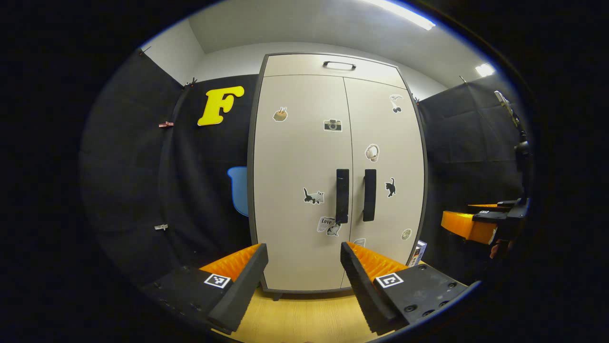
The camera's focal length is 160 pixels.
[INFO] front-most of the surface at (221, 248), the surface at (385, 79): The surface at (385, 79)
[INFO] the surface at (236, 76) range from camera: 0.762 m
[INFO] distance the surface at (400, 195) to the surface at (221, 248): 0.976 m
